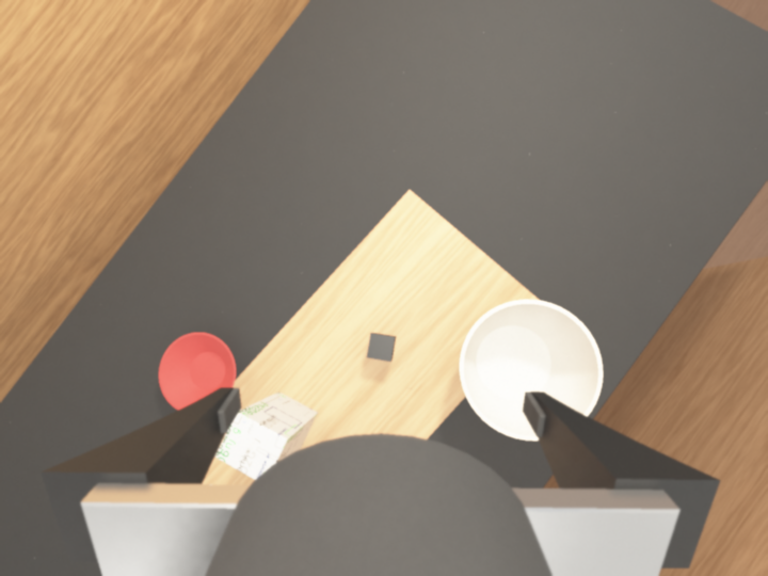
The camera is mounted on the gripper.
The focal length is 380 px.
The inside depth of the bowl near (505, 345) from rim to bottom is 66 millimeters.
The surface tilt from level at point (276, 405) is 90°.
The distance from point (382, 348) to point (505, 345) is 143 millimeters.
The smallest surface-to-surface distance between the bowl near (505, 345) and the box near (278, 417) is 172 millimeters.
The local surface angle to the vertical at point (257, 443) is 90°.
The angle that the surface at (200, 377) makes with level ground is 0°.
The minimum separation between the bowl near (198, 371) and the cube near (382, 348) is 157 millimeters.
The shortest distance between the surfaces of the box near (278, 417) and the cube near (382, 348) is 93 millimeters.
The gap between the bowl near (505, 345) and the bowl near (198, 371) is 260 millimeters.
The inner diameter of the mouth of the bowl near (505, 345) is 129 millimeters.
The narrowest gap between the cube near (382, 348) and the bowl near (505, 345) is 76 millimeters.
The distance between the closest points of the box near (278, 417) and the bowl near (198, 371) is 45 millimeters.
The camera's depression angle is 82°.
